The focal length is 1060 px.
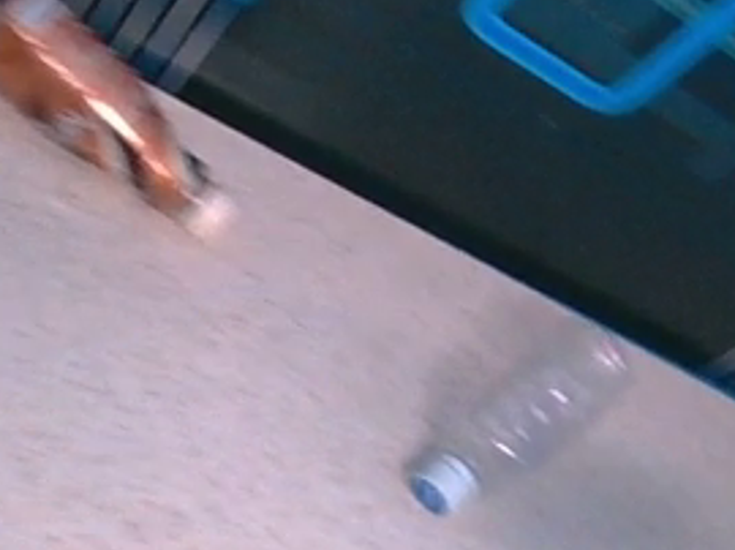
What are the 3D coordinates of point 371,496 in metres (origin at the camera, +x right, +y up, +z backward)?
(0.002, -0.125, -0.596)

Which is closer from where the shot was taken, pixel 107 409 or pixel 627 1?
pixel 107 409

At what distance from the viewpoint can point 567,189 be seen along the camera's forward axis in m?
0.728

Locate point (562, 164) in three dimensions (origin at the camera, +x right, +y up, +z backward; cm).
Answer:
(12.9, 7.3, -71.0)

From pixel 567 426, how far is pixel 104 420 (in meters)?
0.282

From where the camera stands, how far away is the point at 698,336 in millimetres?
847

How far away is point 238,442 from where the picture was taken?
56.1 centimetres

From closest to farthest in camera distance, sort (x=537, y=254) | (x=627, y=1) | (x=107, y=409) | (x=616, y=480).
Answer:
(x=107, y=409) < (x=627, y=1) < (x=616, y=480) < (x=537, y=254)

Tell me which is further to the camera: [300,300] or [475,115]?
[475,115]

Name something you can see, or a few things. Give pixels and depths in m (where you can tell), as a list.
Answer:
- crushed orange-labelled bottle [93,115]: 0.558 m
- clear bottle [532,423]

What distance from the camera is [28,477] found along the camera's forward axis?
482 millimetres

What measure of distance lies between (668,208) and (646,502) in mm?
206

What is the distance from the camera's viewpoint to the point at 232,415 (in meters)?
0.568

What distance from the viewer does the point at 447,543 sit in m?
0.612

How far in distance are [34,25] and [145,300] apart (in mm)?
153

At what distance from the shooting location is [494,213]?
0.750 metres

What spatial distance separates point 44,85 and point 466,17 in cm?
24.4

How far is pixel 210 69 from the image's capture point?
663 millimetres
